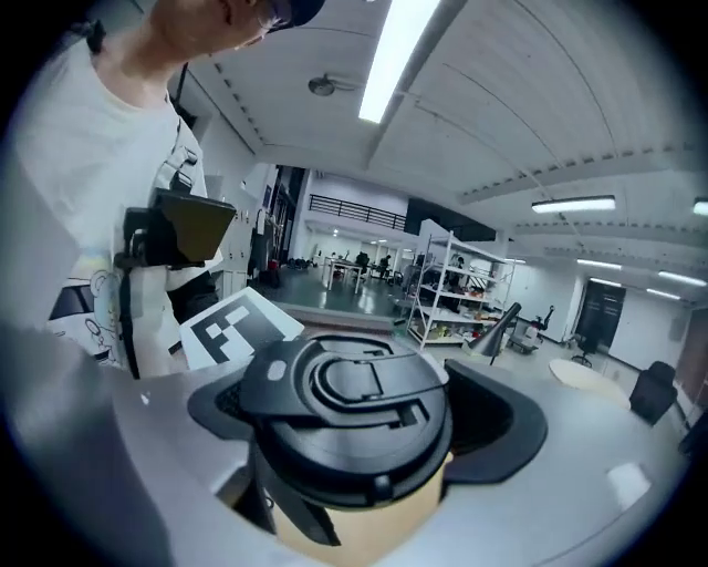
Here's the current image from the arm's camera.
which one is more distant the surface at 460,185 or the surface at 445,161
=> The surface at 460,185 is further.
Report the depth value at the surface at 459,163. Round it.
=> Looks like 1.7 m.
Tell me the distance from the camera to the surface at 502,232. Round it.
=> That's 2.9 m.
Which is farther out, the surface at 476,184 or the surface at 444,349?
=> The surface at 444,349 is deeper.
